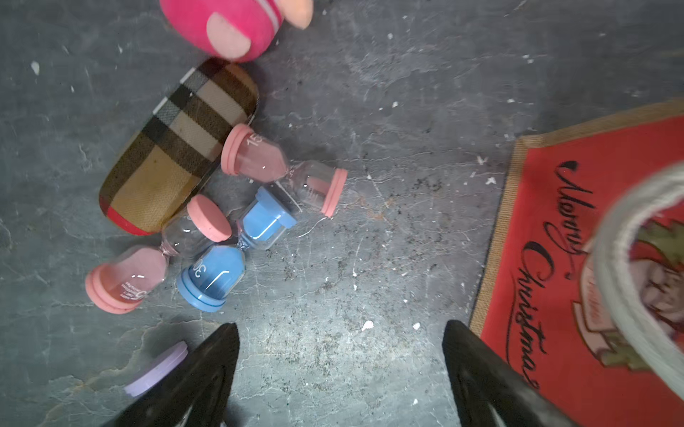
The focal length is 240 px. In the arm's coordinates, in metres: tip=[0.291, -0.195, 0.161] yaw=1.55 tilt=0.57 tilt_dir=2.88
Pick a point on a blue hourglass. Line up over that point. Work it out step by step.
Blue hourglass: at (218, 273)
Spot straight below the gripper: (319, 271)
Offset right in the picture ≈ -0.086 m
Offset up in the picture ≈ 0.005 m
Picture right, in the arm's axes = (cos(yaw), sin(yaw)) = (cos(1.55), sin(1.55)) = (0.021, 1.000)
Picture up, in the arm's axes = (-sin(yaw), cos(yaw)) = (-1.000, 0.021)
Move = offset right × picture right + offset up × picture up = -0.086 × (0.021, 1.000) + 0.005 × (-1.000, 0.021) = (-0.007, -0.086) m
Goal = tip + move = (0.291, -0.195) + (-0.007, -0.086) = (0.284, -0.281) m
Distance to move = √((-0.007)² + (-0.086)²) = 0.086 m
Lined up before the move (within 0.02 m)? 0.086 ≥ 0.02, so no
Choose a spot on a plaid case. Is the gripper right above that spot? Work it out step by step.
Plaid case: at (177, 147)
Spot straight below the gripper: (319, 271)
Offset right in the picture ≈ -0.118 m
Offset up in the picture ≈ 0.103 m
Picture right, in the arm's axes = (cos(yaw), sin(yaw)) = (cos(1.55), sin(1.55)) = (0.021, 1.000)
Picture up, in the arm's axes = (-sin(yaw), cos(yaw)) = (-1.000, 0.021)
Move = offset right × picture right + offset up × picture up = -0.118 × (0.021, 1.000) + 0.103 × (-1.000, 0.021) = (-0.105, -0.116) m
Goal = tip + move = (0.291, -0.195) + (-0.105, -0.116) = (0.186, -0.311) m
Distance to move = √((-0.105)² + (-0.116)²) = 0.156 m
Lined up (within 0.02 m)? 0.156 ≥ 0.02, so no
